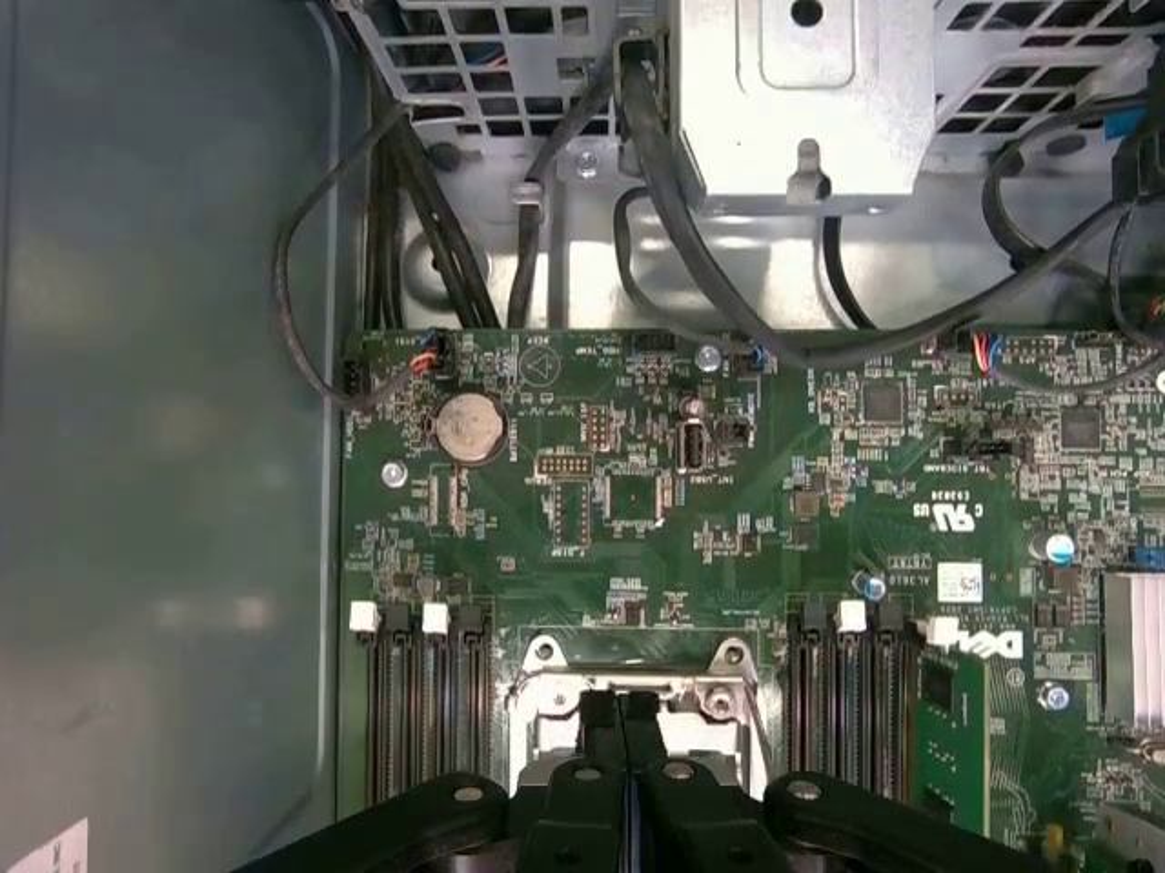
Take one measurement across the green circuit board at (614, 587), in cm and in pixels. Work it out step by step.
Real size ≈ 22.6 cm
Edge pixels: (340, 575), (1102, 611)
Apparent size = √((1102 − 340)² + (611 − 575)²) = 763 px
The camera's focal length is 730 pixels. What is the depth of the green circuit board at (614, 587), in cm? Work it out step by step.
Distance from the camera = focal length × real size / apparent size = 730 × 22.6 / 763 = 21.6 cm
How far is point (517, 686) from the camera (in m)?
0.211
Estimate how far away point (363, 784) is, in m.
0.214
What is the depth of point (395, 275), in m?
0.236
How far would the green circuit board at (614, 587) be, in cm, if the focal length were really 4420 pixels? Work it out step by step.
Distance from the camera = focal length × real size / apparent size = 4420 × 22.6 / 763 = 130.9 cm
